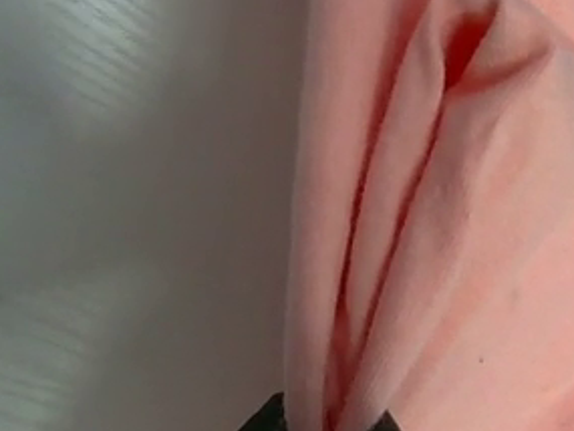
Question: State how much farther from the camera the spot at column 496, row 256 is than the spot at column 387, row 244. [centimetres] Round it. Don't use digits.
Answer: two centimetres

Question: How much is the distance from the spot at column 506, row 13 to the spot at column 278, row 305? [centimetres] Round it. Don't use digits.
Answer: nine centimetres

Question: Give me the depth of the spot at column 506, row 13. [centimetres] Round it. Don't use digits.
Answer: fifteen centimetres

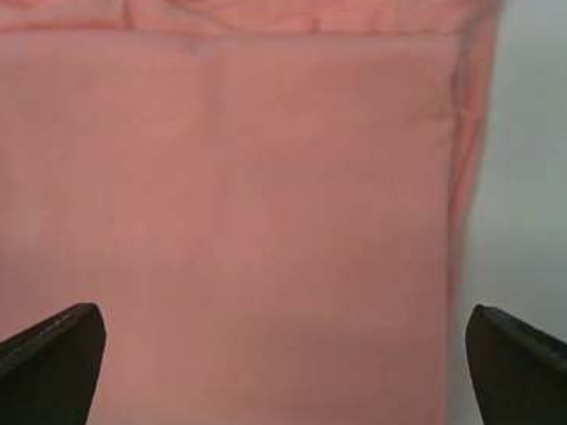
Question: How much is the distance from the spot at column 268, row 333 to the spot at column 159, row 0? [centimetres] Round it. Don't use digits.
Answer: sixteen centimetres

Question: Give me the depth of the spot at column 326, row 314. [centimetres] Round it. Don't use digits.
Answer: twenty-seven centimetres

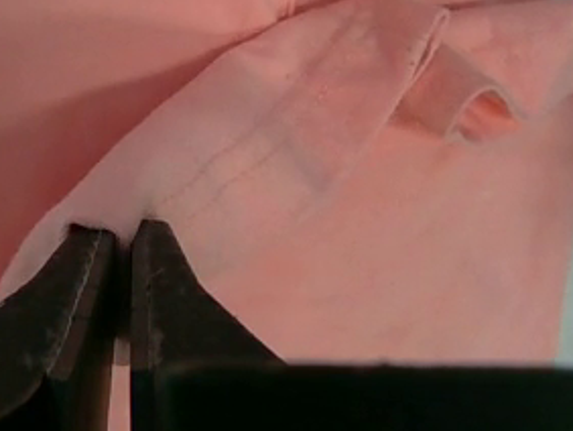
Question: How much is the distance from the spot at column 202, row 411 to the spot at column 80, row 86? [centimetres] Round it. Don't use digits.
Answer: sixteen centimetres

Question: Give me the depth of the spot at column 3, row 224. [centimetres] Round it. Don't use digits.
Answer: eighteen centimetres

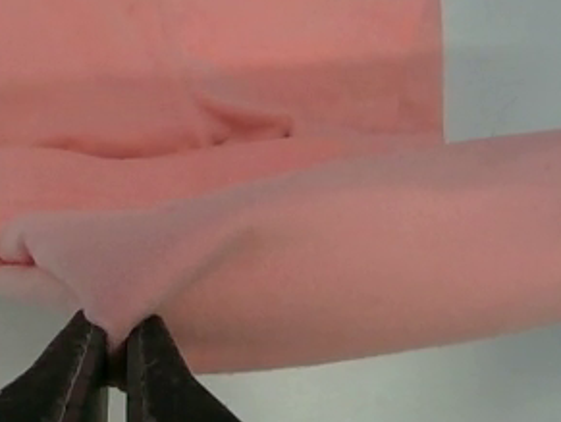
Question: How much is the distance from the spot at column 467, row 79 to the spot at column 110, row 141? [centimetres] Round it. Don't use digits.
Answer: twenty centimetres

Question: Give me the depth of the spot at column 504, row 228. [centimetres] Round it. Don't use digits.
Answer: nineteen centimetres

